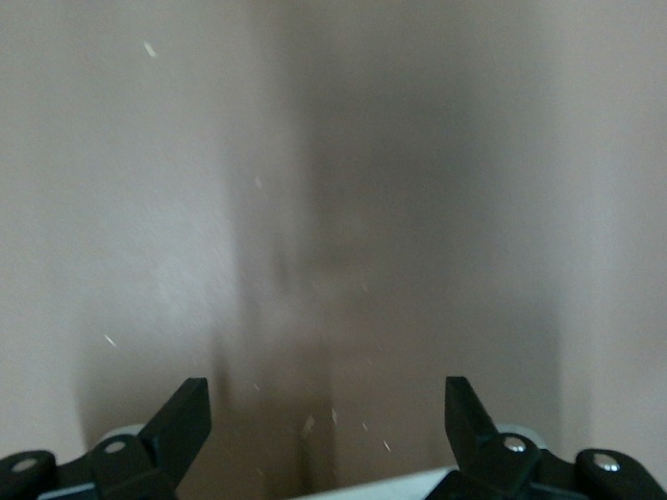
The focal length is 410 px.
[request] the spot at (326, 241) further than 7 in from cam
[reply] Yes.
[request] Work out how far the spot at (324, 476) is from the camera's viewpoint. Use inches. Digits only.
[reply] 12.1
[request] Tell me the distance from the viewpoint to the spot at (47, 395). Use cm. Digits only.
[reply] 26.7
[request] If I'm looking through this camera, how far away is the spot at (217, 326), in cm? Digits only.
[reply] 28.0
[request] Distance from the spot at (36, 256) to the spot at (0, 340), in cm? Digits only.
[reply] 6.0
